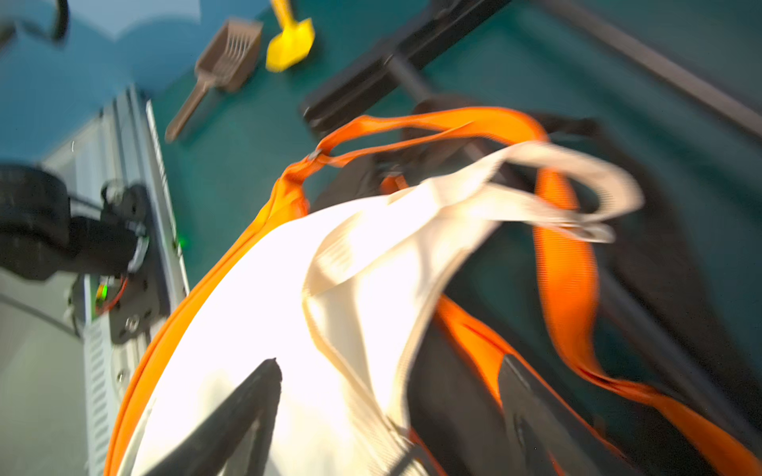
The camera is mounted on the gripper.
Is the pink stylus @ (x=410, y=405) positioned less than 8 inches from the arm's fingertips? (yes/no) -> No pink stylus in this image
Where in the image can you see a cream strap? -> (x=342, y=260)
